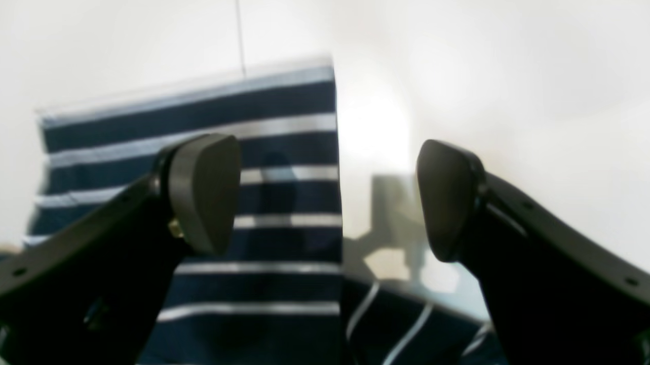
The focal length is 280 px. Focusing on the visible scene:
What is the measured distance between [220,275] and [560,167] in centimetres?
19.2

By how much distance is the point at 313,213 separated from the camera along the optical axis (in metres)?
0.160

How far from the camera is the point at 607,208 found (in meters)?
0.130

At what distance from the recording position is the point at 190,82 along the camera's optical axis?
0.171 meters

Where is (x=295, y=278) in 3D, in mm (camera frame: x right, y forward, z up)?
(-17, 163, -56)

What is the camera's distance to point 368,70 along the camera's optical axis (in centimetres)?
15.0

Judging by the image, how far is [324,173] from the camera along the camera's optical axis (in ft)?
0.516

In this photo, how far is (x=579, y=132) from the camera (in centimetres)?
13.0

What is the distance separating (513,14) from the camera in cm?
13.4

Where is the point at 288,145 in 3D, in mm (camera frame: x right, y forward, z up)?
(-21, 161, 21)

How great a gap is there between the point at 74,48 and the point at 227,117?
12.5 centimetres

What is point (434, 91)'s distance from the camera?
0.143 meters

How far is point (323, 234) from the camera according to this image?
6.27 inches

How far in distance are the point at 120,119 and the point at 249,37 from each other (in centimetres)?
10.2

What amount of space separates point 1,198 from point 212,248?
0.833 ft

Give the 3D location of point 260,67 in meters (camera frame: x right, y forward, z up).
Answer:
(-0.037, 0.161, 0.066)

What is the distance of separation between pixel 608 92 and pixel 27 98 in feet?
1.157

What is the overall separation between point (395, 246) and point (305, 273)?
5.3cm

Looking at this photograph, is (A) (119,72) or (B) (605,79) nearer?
(B) (605,79)
